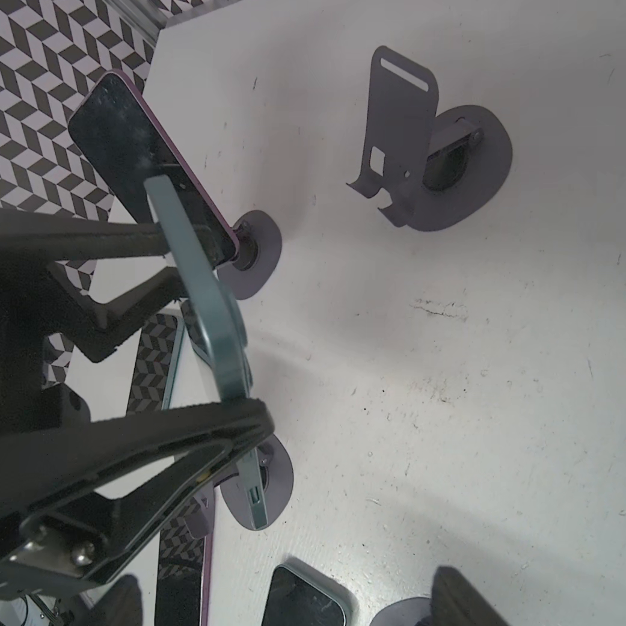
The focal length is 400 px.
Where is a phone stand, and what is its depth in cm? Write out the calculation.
Pixel: (441, 165)
Endpoints: (367, 117), (489, 199)
Size in the image = √((489 − 367)² + (199 − 117)²) = 147 px
Actual size ≈ 10.1 cm
Depth = focal length × actual size / size in the image = 400 × 10.1 / 147 = 27.5 cm
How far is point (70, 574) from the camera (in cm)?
11.2
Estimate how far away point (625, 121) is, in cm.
24.1
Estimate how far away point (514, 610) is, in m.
0.238
